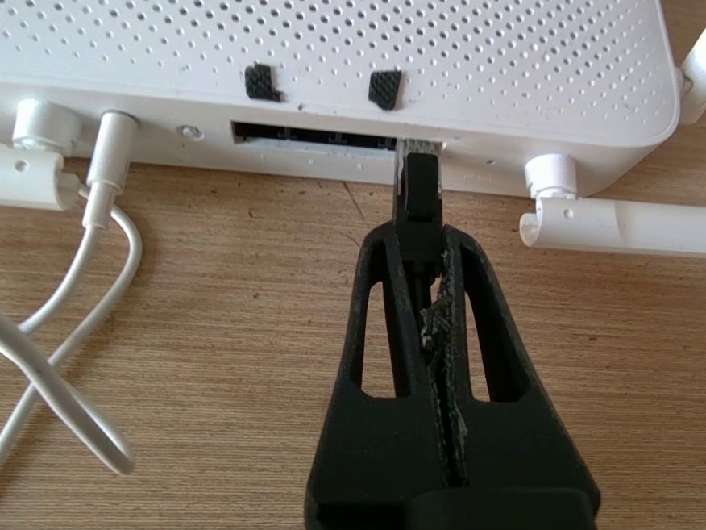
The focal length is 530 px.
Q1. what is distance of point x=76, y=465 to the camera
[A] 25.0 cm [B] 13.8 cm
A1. B

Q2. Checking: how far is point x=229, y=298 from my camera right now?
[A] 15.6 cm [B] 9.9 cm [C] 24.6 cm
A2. A

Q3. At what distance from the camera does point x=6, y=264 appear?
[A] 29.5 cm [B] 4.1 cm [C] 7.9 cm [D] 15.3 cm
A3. D

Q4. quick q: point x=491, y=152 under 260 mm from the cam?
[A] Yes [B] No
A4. A

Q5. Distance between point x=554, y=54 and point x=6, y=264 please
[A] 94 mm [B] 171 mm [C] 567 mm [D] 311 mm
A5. B

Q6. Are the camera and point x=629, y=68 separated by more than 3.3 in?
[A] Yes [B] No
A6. A

